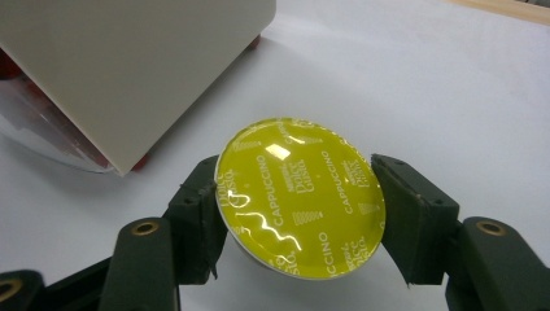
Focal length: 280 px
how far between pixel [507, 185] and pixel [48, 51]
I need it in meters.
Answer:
0.217
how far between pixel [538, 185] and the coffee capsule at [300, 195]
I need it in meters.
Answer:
0.155
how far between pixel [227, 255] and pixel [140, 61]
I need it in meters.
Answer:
0.097
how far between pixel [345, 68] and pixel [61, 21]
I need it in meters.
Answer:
0.170
